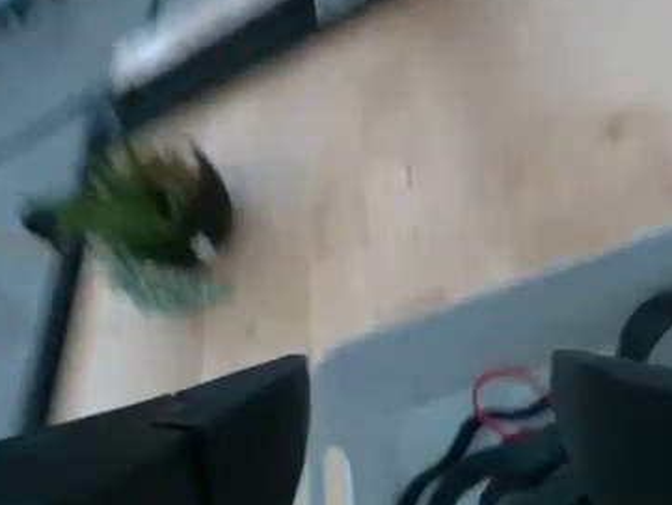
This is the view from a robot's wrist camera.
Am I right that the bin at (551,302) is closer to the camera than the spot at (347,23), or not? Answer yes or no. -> yes
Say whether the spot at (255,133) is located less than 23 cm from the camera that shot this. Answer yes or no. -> no
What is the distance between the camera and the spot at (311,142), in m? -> 0.484 m
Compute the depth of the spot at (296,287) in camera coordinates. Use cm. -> 42.0 cm
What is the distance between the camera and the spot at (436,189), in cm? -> 39.3 cm
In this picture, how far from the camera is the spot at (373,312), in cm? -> 37.6 cm
